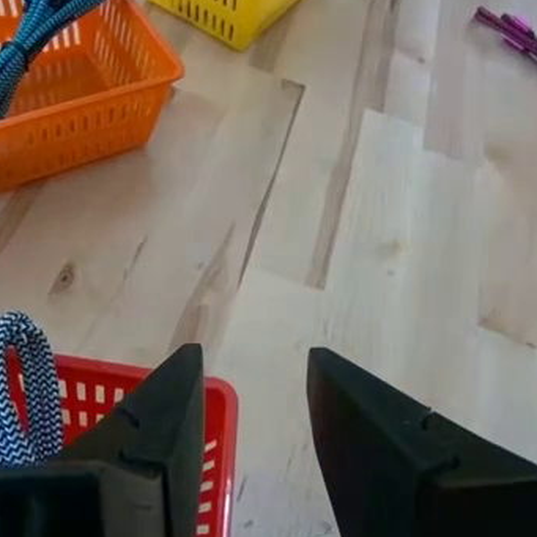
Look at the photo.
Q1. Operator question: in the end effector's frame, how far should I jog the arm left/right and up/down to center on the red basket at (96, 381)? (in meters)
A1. Left: 0.054 m and down: 0.044 m.

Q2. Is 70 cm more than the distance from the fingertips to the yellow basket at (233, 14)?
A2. Yes.

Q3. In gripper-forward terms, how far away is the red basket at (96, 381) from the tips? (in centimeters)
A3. 6.6 cm.

